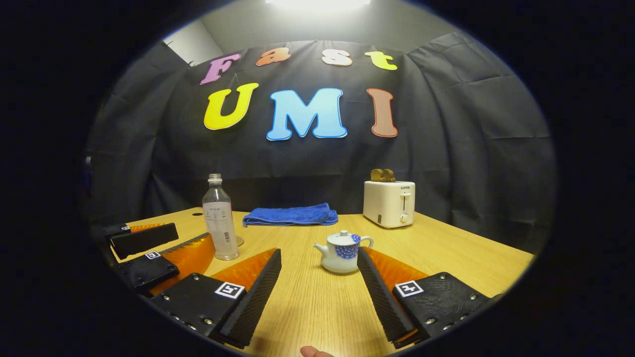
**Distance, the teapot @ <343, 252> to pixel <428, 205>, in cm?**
Best guess: 63.8cm.

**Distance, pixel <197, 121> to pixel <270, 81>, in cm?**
Best guess: 45.9cm.

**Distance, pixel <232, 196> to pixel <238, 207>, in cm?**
Best guess: 6.4cm.

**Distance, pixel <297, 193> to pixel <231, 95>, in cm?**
Best guess: 68.2cm.

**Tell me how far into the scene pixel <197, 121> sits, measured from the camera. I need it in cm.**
The depth is 59.6cm.

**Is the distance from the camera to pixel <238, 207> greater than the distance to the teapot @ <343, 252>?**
yes

